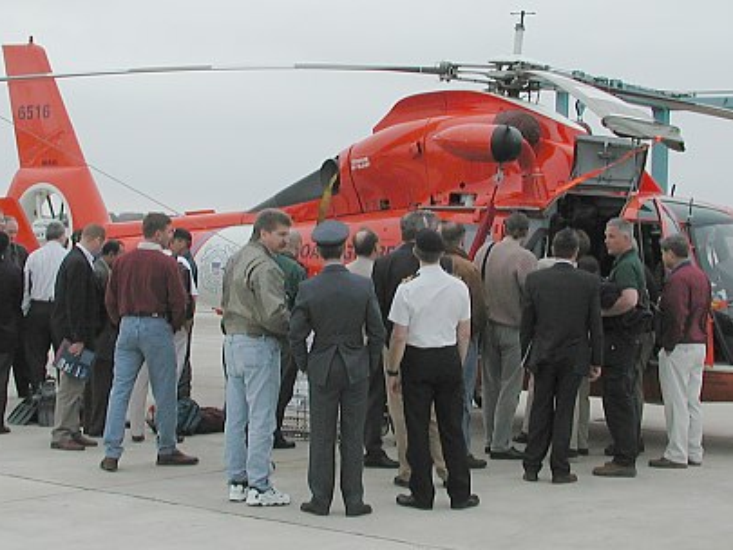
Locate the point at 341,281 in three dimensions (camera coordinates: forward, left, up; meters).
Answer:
(7.12, 0.14, -0.04)

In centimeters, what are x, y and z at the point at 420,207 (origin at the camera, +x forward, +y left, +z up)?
(1138, -49, 62)

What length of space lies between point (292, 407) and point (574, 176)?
10.0 ft

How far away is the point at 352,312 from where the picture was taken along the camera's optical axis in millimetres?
7091

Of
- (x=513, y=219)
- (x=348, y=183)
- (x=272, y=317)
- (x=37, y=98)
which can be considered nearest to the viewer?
(x=272, y=317)

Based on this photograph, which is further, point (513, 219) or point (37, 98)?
point (37, 98)

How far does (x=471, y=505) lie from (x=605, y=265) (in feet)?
12.5

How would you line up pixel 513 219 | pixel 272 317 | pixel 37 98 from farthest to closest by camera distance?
pixel 37 98 → pixel 513 219 → pixel 272 317

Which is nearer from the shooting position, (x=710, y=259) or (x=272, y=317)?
(x=272, y=317)

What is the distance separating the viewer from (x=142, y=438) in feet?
32.1

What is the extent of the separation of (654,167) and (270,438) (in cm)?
2564

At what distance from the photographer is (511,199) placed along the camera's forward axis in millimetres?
10725

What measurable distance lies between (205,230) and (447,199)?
347 cm

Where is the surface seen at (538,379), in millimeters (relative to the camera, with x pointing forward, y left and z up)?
(8351, -1152, -697)

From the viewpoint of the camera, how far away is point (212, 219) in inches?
537

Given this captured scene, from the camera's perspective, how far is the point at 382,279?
853cm

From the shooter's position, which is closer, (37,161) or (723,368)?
(723,368)

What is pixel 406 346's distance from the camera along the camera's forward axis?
7.41 meters

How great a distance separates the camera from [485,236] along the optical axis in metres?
10.4

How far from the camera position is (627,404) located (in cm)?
868

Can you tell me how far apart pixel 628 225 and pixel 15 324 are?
486 centimetres

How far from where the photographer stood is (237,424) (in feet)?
24.8

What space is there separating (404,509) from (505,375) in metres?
2.22
